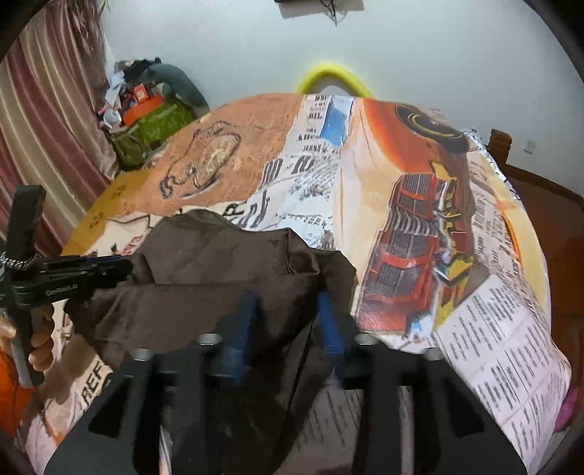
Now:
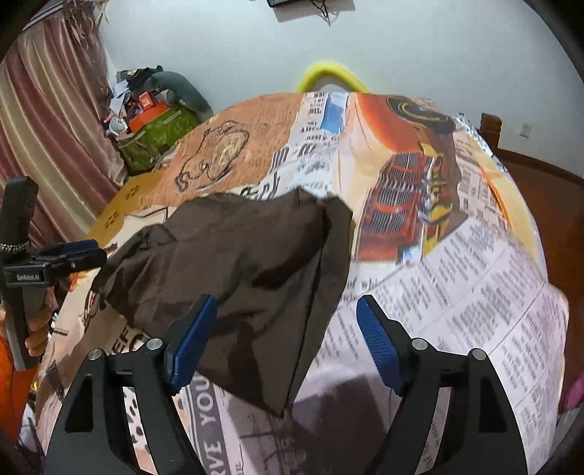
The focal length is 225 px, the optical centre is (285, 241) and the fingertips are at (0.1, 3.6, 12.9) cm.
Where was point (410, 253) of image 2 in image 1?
[420, 323]
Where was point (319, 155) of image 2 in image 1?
[318, 174]
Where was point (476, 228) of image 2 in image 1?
[497, 291]
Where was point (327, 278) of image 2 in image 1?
[317, 351]
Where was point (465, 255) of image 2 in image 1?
[481, 326]
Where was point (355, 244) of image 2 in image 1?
[356, 307]
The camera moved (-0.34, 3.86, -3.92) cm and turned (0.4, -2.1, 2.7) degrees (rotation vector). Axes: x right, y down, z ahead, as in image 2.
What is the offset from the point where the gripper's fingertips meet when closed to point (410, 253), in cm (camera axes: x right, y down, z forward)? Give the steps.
Match in image 1: (420, 323)
Lens distortion: too large to triangulate
Estimated depth ≈ 15.0 cm
Right of the camera ≈ 9.4 cm
Down from the camera ≈ 0.9 cm
Offset = (right, down, depth) - fingertips = (9.4, 0.9, 15.0) - (0.1, 3.6, 12.9) = (9.3, -2.7, 2.1) cm
Is that point where the fingertips would close? no
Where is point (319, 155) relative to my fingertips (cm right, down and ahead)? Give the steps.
Match in image 1: (318, 174)
Lens distortion: too large to triangulate
Estimated depth ≈ 27.4 cm
Right of the camera ≈ 4.4 cm
Down from the camera ≈ -11.2 cm
Offset = (right, down, depth) - fingertips = (4.4, -11.2, 27.4) - (0.1, 3.6, 12.9) = (4.3, -14.8, 14.5) cm
Is that point where the fingertips would close? no
